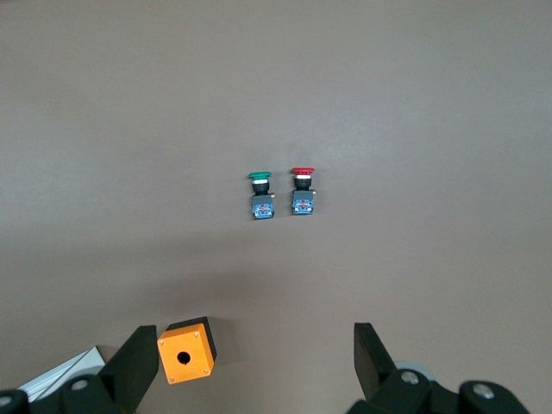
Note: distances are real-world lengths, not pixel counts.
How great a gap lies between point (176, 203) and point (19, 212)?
282mm

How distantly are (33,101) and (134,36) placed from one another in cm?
20.8

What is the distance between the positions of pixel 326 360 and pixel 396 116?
1.485 ft

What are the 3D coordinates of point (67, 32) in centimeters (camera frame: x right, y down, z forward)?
(-35.6, -29.8, 56.0)

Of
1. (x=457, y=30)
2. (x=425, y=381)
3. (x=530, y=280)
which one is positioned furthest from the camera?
(x=530, y=280)

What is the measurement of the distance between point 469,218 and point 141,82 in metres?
0.62

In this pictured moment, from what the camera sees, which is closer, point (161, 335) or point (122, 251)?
point (161, 335)

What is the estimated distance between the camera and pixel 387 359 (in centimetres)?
11.7

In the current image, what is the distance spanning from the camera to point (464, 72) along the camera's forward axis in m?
0.56

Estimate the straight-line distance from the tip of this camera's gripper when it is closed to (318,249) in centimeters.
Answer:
43.5

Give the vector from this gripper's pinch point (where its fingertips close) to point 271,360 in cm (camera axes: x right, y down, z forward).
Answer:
(-0.2, 22.0, 44.5)

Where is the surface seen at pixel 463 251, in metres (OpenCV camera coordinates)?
(0.330, 0.077, 0.590)

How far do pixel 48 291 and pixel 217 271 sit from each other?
0.31m

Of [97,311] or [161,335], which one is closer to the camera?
[161,335]

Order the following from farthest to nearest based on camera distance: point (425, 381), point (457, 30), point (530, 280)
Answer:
point (530, 280) → point (457, 30) → point (425, 381)

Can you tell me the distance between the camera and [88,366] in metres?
0.57

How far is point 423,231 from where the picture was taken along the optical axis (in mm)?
587

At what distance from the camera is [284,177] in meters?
0.58

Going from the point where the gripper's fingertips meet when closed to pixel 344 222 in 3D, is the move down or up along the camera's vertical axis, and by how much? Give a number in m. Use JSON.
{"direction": "up", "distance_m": 0.036}

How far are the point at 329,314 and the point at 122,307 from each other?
14.75 inches

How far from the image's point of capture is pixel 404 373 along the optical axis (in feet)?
0.35

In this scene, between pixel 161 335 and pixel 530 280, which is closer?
pixel 161 335

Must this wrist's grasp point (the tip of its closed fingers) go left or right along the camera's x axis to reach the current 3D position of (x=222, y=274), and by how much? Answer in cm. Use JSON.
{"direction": "left", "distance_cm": 8.9}

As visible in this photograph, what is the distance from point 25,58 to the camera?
56.4cm

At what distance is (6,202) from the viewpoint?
58.5 centimetres

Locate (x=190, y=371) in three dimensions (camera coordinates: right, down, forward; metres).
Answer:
(-0.145, 0.268, 0.546)

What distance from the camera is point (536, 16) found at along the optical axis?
0.55m
